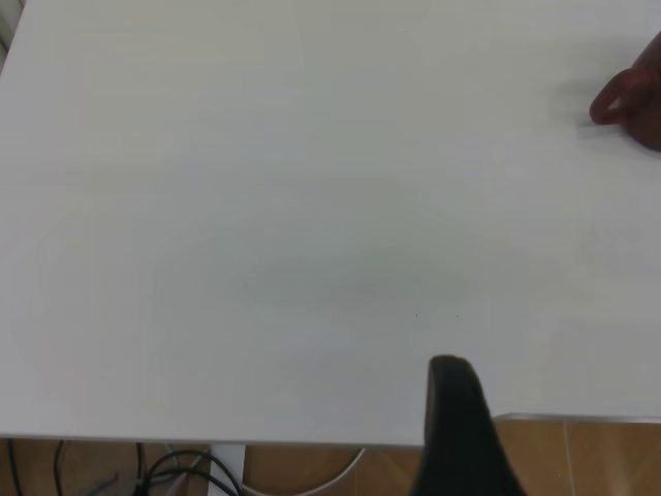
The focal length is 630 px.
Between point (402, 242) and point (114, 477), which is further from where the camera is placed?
point (114, 477)

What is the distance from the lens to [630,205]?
0.545m

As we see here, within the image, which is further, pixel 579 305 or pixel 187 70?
pixel 187 70

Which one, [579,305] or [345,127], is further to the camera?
[345,127]

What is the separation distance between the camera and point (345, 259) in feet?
1.724

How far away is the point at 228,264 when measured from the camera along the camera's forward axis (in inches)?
20.65

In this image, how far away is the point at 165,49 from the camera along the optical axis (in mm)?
621

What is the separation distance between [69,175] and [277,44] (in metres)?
0.231

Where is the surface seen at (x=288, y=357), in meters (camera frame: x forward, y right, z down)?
(0.491, -0.038, 0.079)

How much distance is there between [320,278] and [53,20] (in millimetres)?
389

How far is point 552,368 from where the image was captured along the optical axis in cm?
48.6

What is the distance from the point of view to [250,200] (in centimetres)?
55.0

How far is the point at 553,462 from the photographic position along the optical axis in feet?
4.063

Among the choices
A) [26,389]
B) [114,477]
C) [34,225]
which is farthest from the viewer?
[114,477]

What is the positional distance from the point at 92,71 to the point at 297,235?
0.266 metres

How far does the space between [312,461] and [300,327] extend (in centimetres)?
82.8

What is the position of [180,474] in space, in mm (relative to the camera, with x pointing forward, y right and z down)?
(1245, -307, 428)

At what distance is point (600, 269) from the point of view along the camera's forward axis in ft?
1.707

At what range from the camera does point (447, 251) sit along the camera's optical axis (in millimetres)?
528

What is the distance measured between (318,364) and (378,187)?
16.6cm

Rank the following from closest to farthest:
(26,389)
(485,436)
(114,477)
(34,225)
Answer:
(485,436) < (26,389) < (34,225) < (114,477)

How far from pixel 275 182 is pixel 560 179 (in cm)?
24.9

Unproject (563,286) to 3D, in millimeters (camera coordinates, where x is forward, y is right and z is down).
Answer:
(514, 182, 25)
